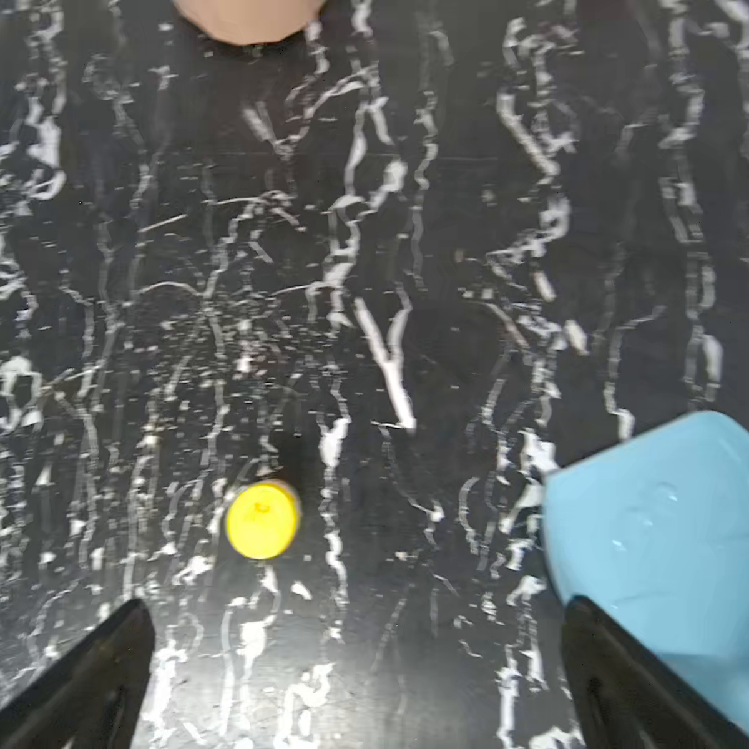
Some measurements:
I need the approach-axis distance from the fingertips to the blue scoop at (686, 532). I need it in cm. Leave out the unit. 11.7
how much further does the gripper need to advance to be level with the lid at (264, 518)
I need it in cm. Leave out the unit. 8.9
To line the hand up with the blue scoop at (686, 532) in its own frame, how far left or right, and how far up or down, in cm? 18.5 to the right, then 9.1 down
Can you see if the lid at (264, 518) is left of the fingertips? yes
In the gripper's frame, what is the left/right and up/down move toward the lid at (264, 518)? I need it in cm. 4.7 to the left, then 5.6 down
